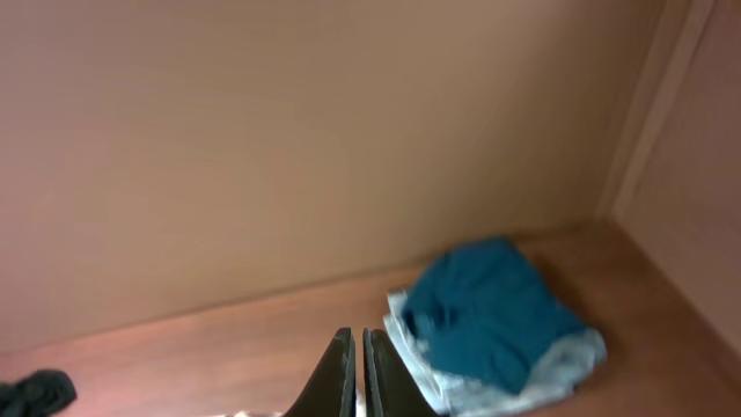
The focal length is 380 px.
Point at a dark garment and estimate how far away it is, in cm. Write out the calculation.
Location: (484, 313)
Edge pixels: (432, 264), (531, 366)
Size in the image = sqrt((531 - 432)^2 + (366 - 264)^2) = 142 px
Real size ≈ 21.8 cm
Depth = focal length * real size / size in the image = 380 * 21.8 / 142 = 58.3 cm
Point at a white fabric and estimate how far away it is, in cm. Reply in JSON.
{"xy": [456, 394], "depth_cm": 52.8}
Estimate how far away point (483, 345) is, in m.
0.527
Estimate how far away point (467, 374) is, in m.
0.513
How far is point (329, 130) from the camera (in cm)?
56.6
